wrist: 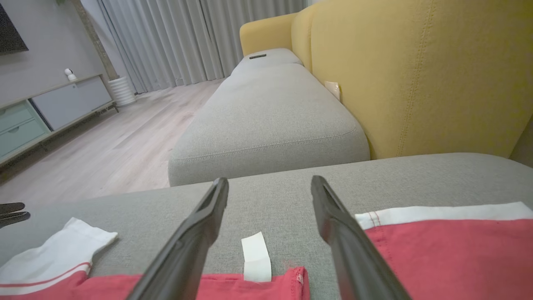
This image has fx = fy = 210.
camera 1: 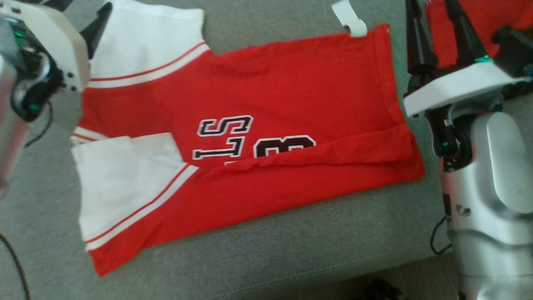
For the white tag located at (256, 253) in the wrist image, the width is 1.0 inches.
